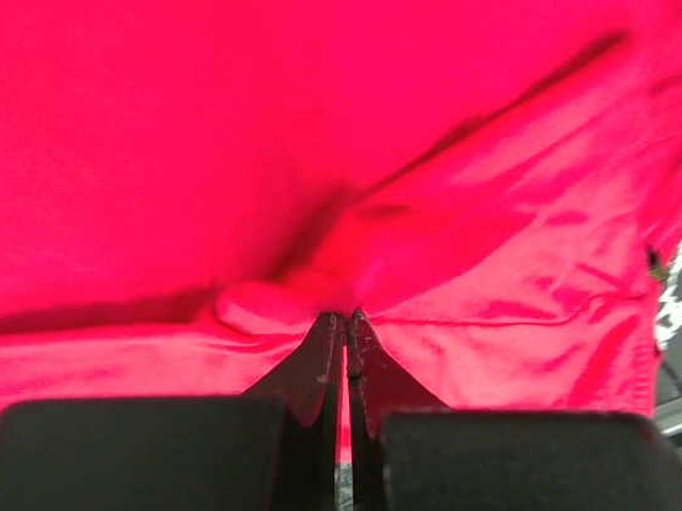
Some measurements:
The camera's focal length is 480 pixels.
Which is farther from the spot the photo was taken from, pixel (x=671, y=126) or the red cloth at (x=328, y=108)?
pixel (x=671, y=126)

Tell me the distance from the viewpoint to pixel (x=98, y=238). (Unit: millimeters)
151 millimeters

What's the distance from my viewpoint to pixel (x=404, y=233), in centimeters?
17.4 centimeters

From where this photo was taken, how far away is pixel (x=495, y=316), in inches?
8.5 inches

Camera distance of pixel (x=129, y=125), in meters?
0.137 meters

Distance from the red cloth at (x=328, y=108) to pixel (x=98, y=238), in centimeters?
8.2 centimeters

